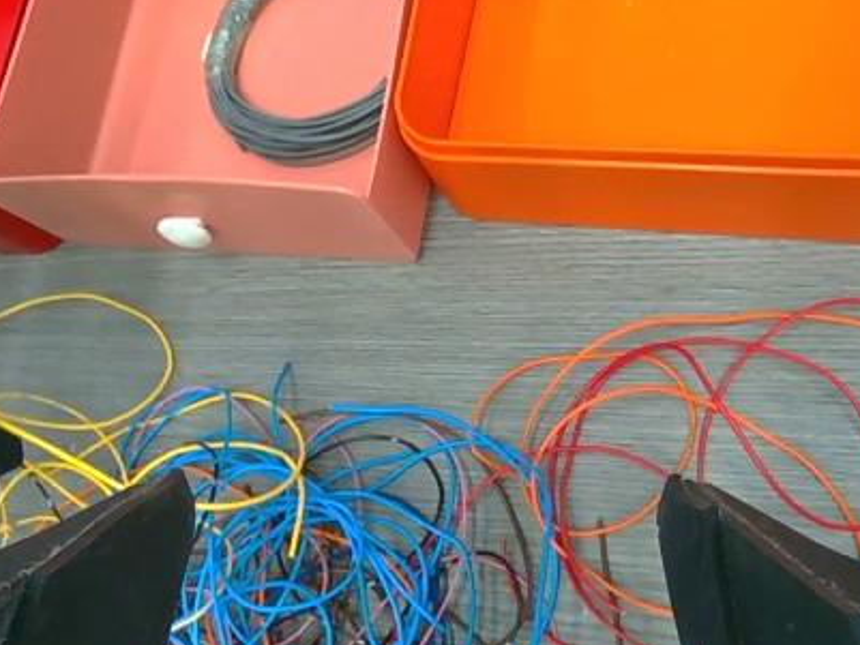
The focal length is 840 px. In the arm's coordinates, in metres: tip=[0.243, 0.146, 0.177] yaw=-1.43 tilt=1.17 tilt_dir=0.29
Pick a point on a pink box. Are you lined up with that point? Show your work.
Pink box: at (106, 144)
Where the gripper would land if lowered vertically: (584, 566)
Gap right in the image ~ -0.221 m
Gap up in the image ~ 0.205 m
Image right, in the arm's axes = (cos(yaw), sin(yaw)) = (cos(-1.43), sin(-1.43)) = (0.140, -0.990)
Image up, in the arm's axes = (-sin(yaw), cos(yaw)) = (0.990, 0.140)
Move = gap right * image right + gap up * image up = -0.221 * (0.140, -0.990) + 0.205 * (0.990, 0.140) = (0.172, 0.247) m
Target = tip + move = (0.243, 0.146) + (0.172, 0.247) = (0.415, 0.393) m
Length of the move = sqrt(0.172**2 + 0.247**2) = 0.301 m
Lined up (within 0.02 m)? 0.301 >= 0.02, so no
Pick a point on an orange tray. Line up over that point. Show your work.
Orange tray: at (745, 58)
Where the gripper would land if lowered vertically: (584, 566)
Gap right in the image ~ 0.071 m
Gap up in the image ~ 0.188 m
Image right, in the arm's axes = (cos(yaw), sin(yaw)) = (cos(-1.43), sin(-1.43)) = (0.140, -0.990)
Image up, in the arm's axes = (-sin(yaw), cos(yaw)) = (0.990, 0.140)
Move = gap right * image right + gap up * image up = 0.071 * (0.140, -0.990) + 0.188 * (0.990, 0.140) = (0.196, -0.044) m
Target = tip + move = (0.243, 0.146) + (0.196, -0.044) = (0.439, 0.102) m
Length of the move = sqrt(0.196**2 + (-0.044)**2) = 0.201 m
Already lined up (within 0.02 m)? 0.201 >= 0.02, so no
